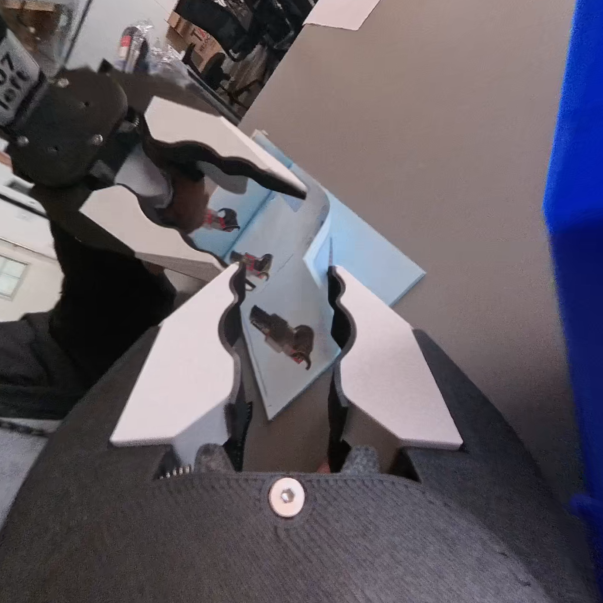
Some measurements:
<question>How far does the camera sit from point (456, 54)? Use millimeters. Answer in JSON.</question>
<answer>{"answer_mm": 186}</answer>
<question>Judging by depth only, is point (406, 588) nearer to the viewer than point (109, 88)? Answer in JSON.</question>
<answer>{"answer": true}</answer>
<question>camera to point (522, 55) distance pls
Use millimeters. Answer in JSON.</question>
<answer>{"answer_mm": 154}</answer>
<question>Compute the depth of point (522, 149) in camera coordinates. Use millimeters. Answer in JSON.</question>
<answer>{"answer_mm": 137}</answer>
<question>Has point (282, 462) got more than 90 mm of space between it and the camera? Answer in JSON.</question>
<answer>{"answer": true}</answer>
